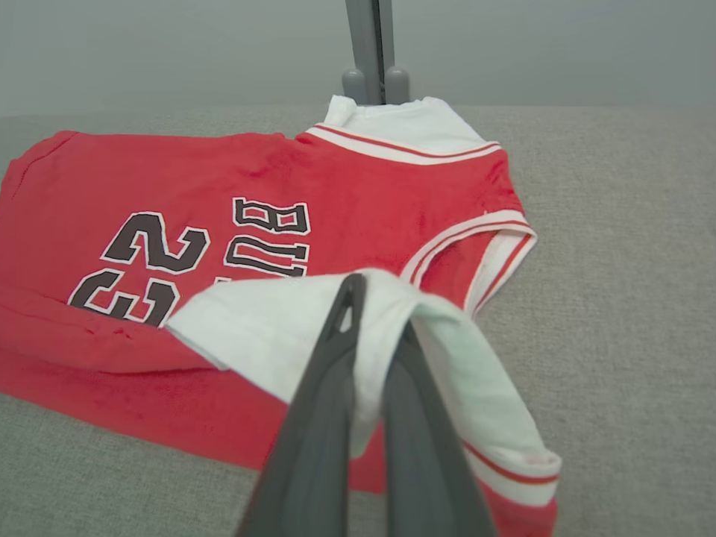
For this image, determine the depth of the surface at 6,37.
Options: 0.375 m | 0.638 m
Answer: 0.638 m
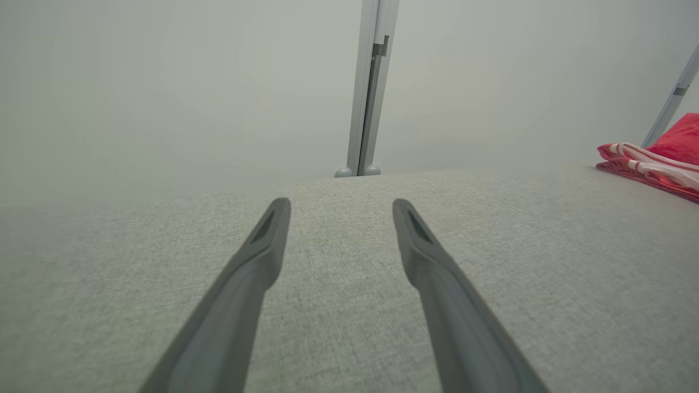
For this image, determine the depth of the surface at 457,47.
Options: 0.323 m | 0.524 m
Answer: 0.524 m
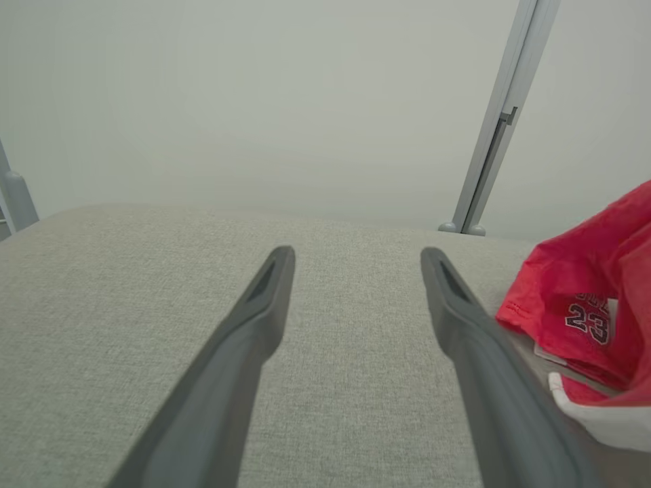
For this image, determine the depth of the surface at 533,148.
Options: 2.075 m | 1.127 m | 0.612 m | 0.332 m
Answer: 0.612 m
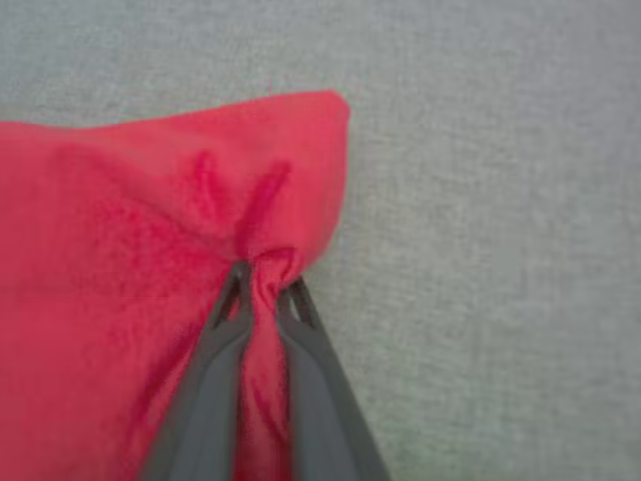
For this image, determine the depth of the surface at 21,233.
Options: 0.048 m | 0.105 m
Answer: 0.105 m
